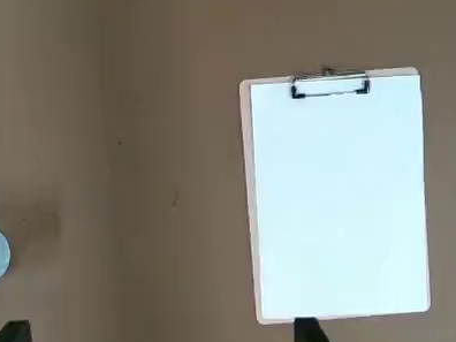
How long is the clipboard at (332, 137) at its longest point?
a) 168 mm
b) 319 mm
b

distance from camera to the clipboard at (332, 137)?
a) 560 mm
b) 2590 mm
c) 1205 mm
a

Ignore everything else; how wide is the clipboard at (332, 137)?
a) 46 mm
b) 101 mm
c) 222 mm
c

